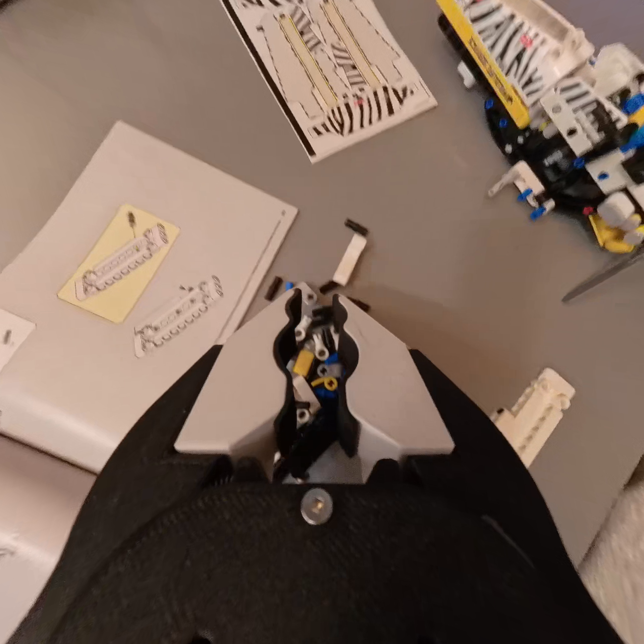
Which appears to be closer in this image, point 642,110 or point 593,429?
point 642,110

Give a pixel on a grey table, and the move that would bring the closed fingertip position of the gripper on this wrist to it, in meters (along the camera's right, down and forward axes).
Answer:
(435, 216), offset (0.080, -0.060, 0.037)

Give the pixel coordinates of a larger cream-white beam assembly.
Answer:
(533, 414)

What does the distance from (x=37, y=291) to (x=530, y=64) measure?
30.7cm

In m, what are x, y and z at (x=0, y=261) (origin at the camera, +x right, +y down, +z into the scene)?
(-0.182, -0.034, 0.153)

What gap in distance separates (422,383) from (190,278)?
146 mm

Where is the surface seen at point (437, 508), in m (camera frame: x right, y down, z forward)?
(0.021, 0.034, 0.050)

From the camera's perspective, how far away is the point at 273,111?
186 millimetres

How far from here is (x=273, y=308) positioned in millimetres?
116

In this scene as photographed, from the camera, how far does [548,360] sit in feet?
0.609

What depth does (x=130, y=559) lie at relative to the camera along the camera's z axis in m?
0.044

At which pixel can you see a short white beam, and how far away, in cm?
(350, 259), 17.2 cm

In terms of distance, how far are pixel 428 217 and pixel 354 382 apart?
0.509ft

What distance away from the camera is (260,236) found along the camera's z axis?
0.174 metres

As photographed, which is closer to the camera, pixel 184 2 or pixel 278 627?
pixel 278 627

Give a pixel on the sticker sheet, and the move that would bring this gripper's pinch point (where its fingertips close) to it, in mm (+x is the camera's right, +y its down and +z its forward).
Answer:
(334,69), offset (9, -167, 42)

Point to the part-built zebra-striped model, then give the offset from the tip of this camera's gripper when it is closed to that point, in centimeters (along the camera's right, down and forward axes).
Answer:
(543, 104), offset (13.1, -11.4, 0.7)

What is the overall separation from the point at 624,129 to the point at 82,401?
1.039ft

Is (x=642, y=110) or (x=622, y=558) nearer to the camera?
(x=642, y=110)

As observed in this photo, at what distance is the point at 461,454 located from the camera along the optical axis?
63 millimetres

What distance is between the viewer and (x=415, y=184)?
19.1 cm

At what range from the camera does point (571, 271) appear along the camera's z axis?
19.5 cm

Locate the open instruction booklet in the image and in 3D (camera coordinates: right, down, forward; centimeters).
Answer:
[146,265], at (-10.6, -3.4, 16.2)
